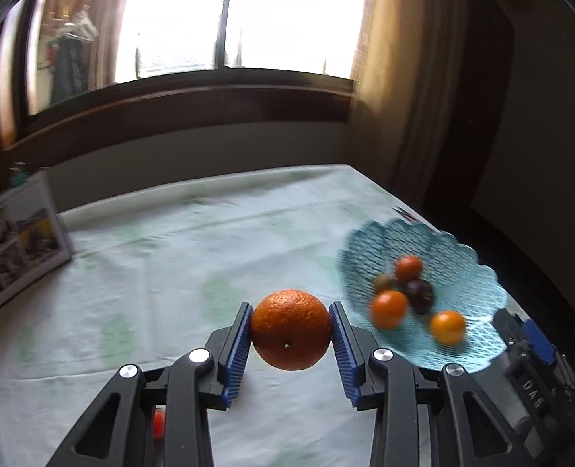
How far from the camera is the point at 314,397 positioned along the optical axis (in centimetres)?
17.1

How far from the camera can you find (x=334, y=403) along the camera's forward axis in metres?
0.167

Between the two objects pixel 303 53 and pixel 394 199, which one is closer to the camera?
pixel 394 199

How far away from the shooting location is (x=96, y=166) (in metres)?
0.511

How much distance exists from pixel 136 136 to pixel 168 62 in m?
0.276

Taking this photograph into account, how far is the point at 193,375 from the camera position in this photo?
62 mm

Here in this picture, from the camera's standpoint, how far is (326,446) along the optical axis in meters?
0.135

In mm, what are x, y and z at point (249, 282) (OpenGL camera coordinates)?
(-43, -55, -271)

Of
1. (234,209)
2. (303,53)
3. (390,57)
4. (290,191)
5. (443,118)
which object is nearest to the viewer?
(234,209)

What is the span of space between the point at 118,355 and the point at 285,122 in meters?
0.739

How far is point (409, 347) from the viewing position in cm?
20.6

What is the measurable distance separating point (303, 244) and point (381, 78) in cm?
73.5

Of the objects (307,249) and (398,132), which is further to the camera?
(398,132)

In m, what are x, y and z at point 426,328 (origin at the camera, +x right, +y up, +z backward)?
(0.155, -0.104, -0.225)

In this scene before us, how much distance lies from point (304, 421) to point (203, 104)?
71.1 centimetres

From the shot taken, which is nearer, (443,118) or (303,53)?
(303,53)

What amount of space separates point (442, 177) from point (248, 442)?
1697mm

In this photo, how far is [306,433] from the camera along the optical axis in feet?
0.473

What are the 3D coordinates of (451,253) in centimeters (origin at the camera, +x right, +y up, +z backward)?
(22.3, -2.5, -27.9)

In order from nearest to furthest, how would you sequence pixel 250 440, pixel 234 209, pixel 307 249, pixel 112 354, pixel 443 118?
pixel 250 440, pixel 112 354, pixel 307 249, pixel 234 209, pixel 443 118

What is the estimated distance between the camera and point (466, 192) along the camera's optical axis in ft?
5.598

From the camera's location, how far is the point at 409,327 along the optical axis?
227mm

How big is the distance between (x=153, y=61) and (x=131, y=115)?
8.77 inches
